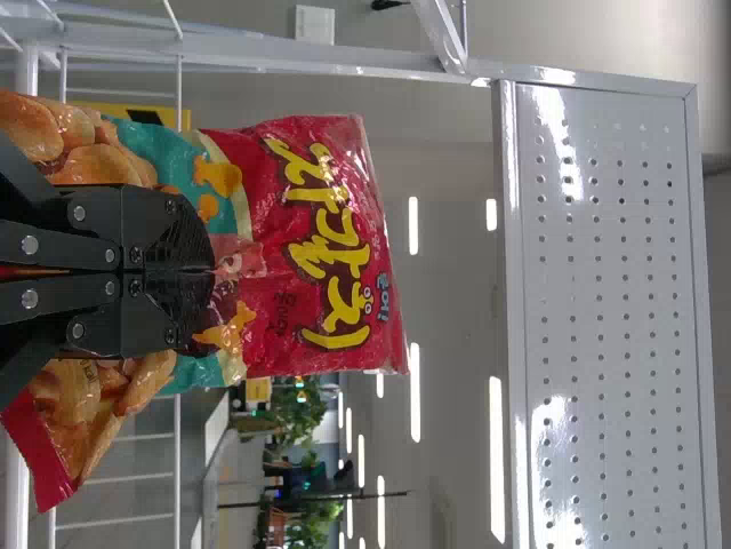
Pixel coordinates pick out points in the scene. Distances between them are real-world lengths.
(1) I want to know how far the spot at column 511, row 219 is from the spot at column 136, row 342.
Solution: 29.3 cm
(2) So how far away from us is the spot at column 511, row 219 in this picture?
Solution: 35.4 cm
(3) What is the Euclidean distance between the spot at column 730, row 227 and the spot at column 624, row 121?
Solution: 167.5 cm
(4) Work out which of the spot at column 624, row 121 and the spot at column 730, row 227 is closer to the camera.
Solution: the spot at column 624, row 121
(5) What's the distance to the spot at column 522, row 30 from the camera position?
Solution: 148.1 cm
